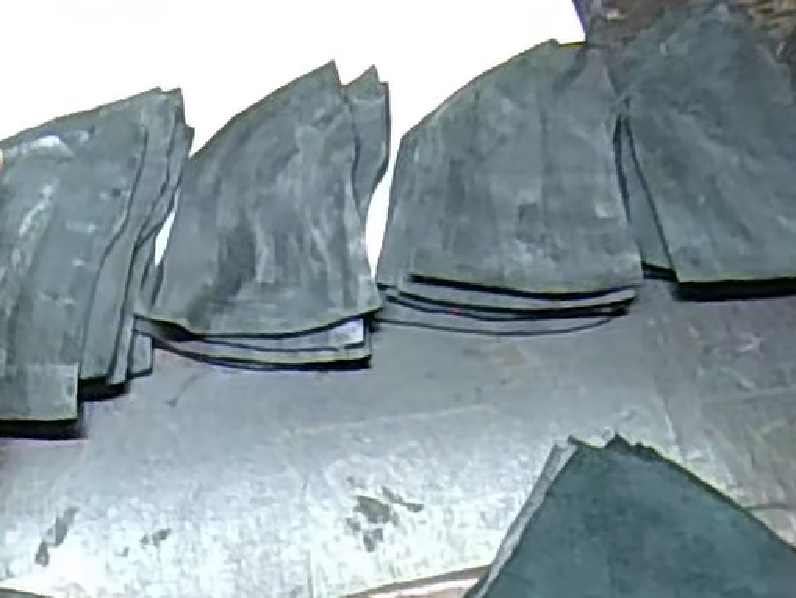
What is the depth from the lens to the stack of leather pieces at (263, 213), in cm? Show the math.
Edges: (329, 62), (329, 365)
True size parallel to the image plane ~ 13.9 cm
Apparent size = 365 - 62 = 303 px
Focal length ~ 1080 px
Depth = focal length * true size / apparent size = 1080 * 13.9 / 303 = 49.5 cm
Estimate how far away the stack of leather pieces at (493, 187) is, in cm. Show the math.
Edges: (537, 45), (537, 332)
True size parallel to the image plane ~ 13.1 cm
Apparent size = 332 - 45 = 287 px
Depth = focal length * true size / apparent size = 1080 * 13.1 / 287 = 49.3 cm
